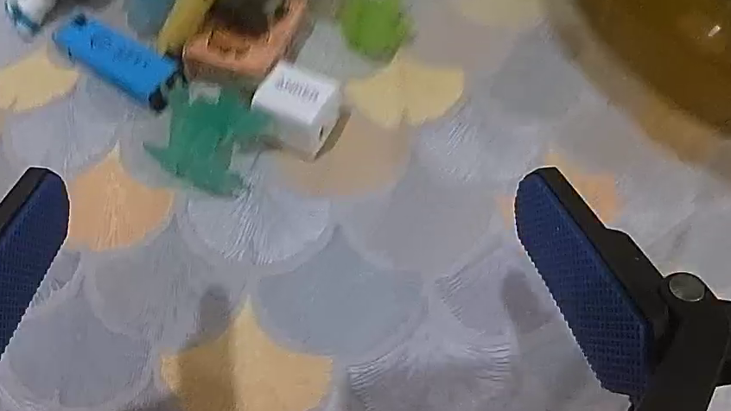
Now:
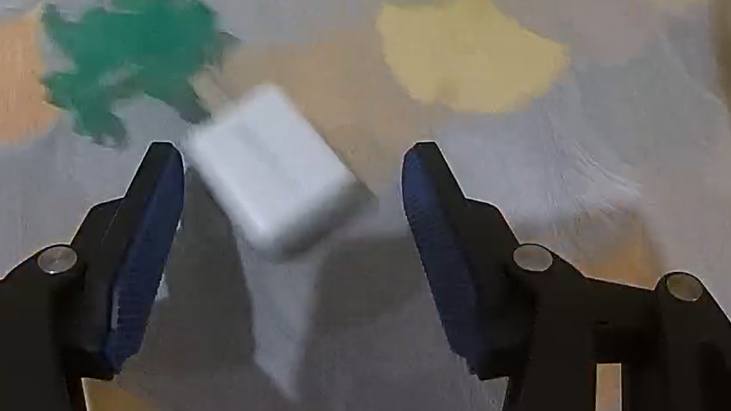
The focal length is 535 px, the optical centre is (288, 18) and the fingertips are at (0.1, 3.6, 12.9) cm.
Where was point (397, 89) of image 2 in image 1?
[375, 125]
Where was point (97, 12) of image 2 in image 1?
[174, 136]
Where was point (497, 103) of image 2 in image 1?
[437, 112]
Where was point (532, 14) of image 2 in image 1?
[434, 60]
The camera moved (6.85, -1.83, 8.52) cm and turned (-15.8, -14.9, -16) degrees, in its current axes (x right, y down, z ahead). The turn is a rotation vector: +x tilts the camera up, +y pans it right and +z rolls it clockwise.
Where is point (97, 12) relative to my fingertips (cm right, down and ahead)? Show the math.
In image 1: (174, 136)
Lens distortion: small
Without the rotation = (174, 136) rotated by (15.8, 14.9, 16) degrees = (308, -29)
Parallax in x = 308 − 97 = 211 px
Pixels from centre = 308 − 288 = 20 px
Depth = (focal length × move right − pixels from centre × move ahead) ÷ parallax = (535 × 6.85 − 20 × 8.52) ÷ 211 = (3664.75 − 170.4) ÷ 211 = 3494.35 ÷ 211 = 16.6 cm
Right of the camera ≈ -6.2 cm
Down from the camera ≈ -0.2 cm
From the fingertips = (right, down, depth) − fingertips = (-6.2, -0.2, 16.6) − (0.1, 3.6, 12.9) = (-6.3, -3.8, 3.7) cm
Between the fingers? no
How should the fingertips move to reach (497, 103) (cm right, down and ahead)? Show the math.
In image 1: (437, 112)
Lens distortion: small
Without the rotation = (437, 112) rotated by (15.8, 14.9, 16) degrees = (581, 28)
Parallax in x = 581 − 497 = 84 px
Pixels from centre = 581 − 288 = 293 px
Depth = (focal length × move right − pixels from centre × move ahead) ÷ parallax = (535 × 6.85 − 293 × 8.52) ÷ 84 = (3664.75 − 2496.36) ÷ 84 = 1168.39 ÷ 84 = 13.9 cm
Right of the camera ≈ 5.7 cm
Down from the camera ≈ 2.3 cm
From the fingertips = (right, down, depth) − fingertips = (5.7, 2.3, 13.9) − (0.1, 3.6, 12.9) = (5.6, -1.3, 1.0) cm
Between the fingers? no
